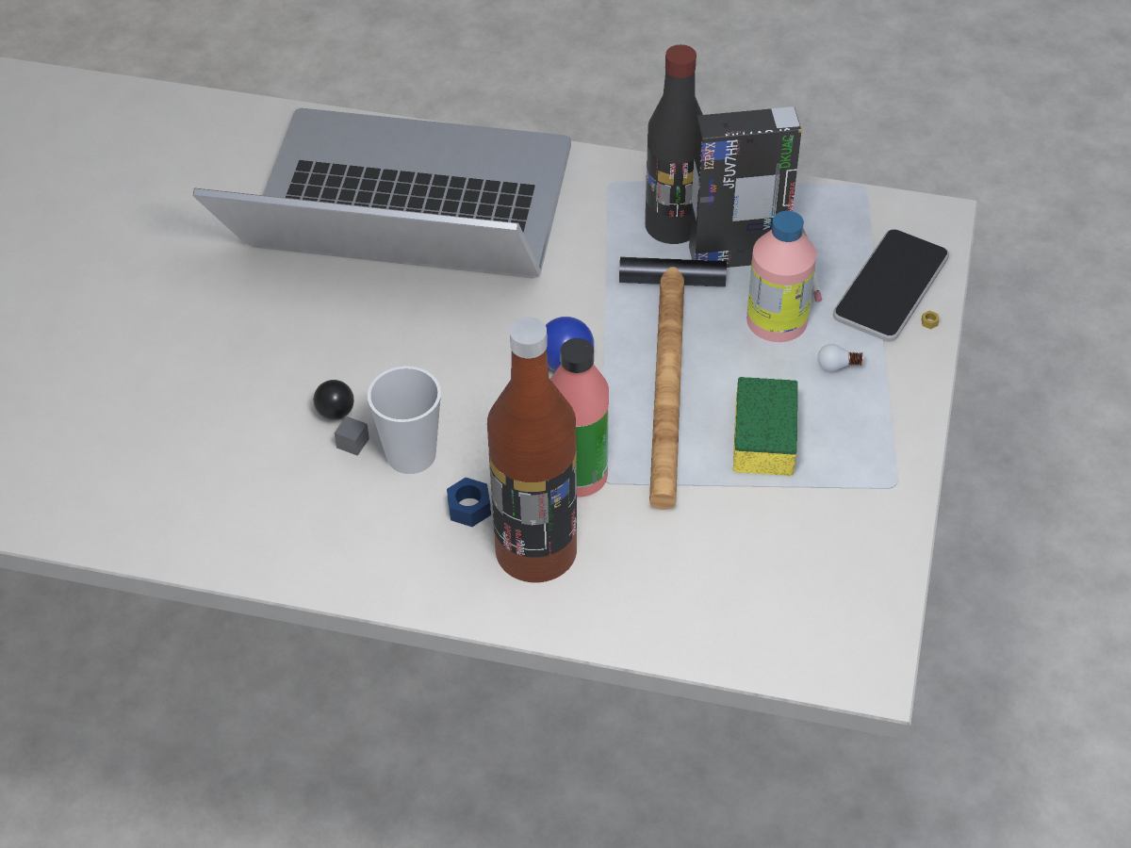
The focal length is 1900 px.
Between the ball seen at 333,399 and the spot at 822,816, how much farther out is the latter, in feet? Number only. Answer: 1.5
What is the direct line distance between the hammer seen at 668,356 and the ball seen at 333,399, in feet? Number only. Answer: 1.1
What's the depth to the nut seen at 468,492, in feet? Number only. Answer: 5.9
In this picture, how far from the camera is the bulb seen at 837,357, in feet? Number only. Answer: 6.1
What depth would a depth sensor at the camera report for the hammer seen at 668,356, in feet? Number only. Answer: 6.1
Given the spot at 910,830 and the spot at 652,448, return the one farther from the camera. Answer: spot at 910,830
